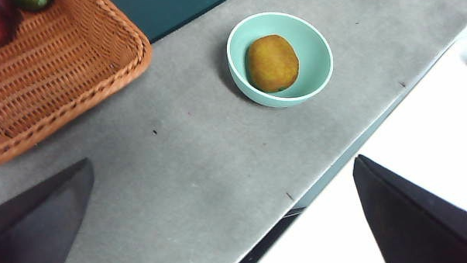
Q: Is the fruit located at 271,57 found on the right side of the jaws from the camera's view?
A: Yes
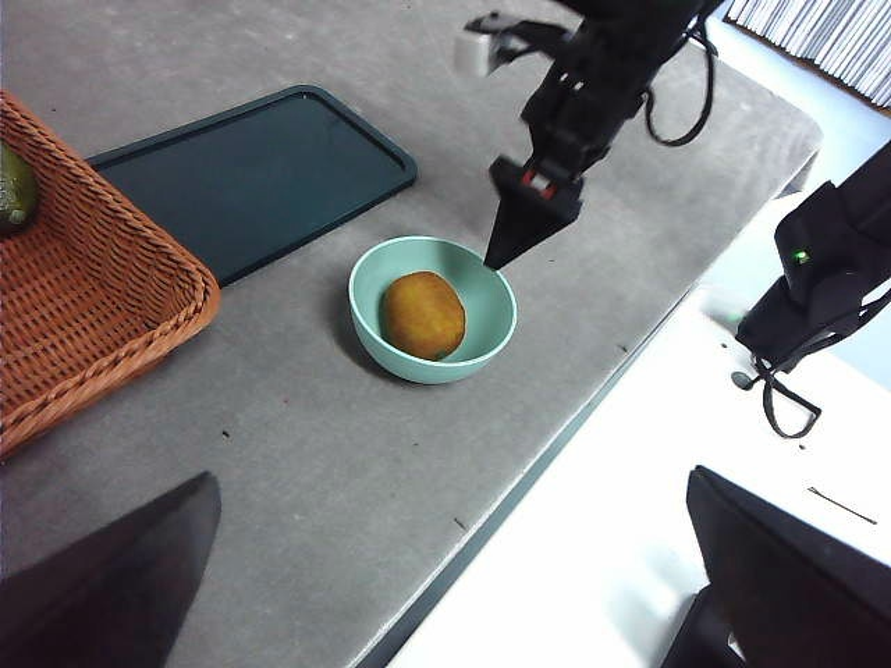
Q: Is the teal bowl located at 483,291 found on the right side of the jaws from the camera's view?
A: Yes
